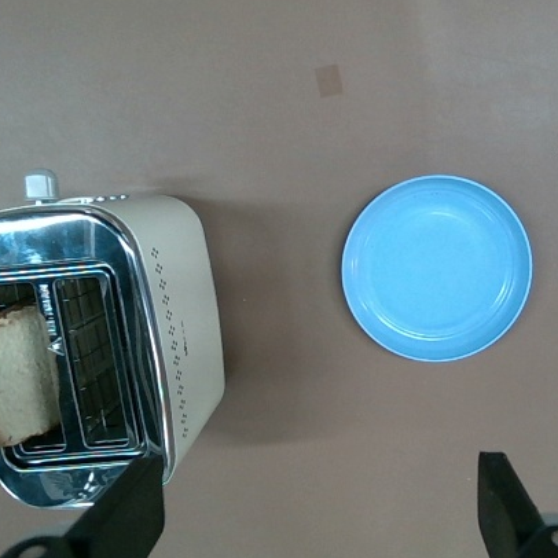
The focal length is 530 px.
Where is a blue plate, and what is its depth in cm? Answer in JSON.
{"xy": [437, 263], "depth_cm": 57.1}
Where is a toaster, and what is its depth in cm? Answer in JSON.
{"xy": [113, 267], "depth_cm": 39.8}
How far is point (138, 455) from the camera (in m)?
0.426
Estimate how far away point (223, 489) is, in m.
0.630
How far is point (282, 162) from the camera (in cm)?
56.4
